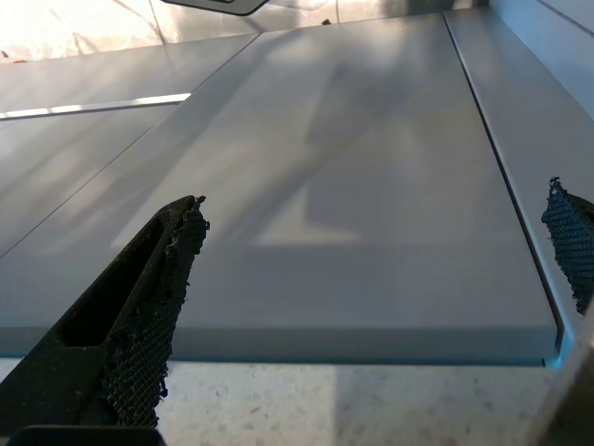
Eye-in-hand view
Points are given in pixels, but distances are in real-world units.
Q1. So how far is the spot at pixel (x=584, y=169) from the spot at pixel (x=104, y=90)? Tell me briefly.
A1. ~56.2 cm

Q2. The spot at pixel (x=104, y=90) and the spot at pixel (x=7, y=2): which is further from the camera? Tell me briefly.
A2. The spot at pixel (x=7, y=2), by depth.

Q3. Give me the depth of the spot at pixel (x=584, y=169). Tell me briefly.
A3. The depth is 24.7 cm.

